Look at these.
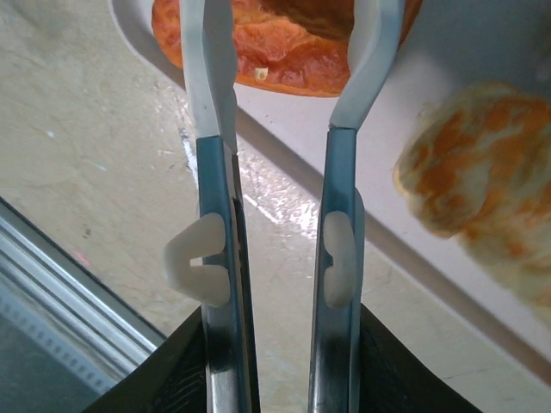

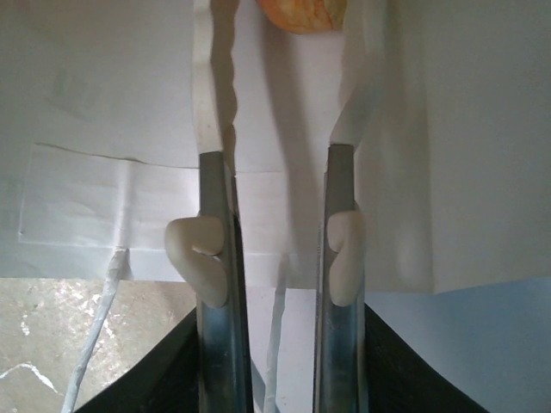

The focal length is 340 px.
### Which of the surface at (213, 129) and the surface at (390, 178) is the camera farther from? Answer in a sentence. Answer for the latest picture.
Measured from the camera, the farther of the surface at (213, 129) and the surface at (390, 178) is the surface at (390, 178).

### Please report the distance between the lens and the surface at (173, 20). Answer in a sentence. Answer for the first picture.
The surface at (173, 20) has a depth from the camera of 5.6 inches.

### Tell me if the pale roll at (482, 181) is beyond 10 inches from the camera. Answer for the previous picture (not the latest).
no

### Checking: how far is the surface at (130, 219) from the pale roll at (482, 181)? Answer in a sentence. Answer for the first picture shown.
Between the surface at (130, 219) and the pale roll at (482, 181), the distance is 8.5 inches.

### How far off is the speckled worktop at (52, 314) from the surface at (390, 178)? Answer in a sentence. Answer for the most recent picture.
The segment joining the surface at (390, 178) and the speckled worktop at (52, 314) has a length of 7.5 inches.

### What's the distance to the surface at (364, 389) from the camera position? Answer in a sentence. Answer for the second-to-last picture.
Measured from the camera, the surface at (364, 389) is 2.9 inches away.

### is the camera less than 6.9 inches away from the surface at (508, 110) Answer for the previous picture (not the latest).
yes

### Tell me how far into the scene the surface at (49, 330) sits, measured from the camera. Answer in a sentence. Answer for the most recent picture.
The estimated depth of the surface at (49, 330) from the camera is 6.9 inches.

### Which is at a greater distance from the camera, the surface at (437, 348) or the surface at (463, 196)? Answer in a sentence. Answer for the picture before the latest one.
Out of the surface at (437, 348) and the surface at (463, 196), the one further from the camera is the surface at (437, 348).

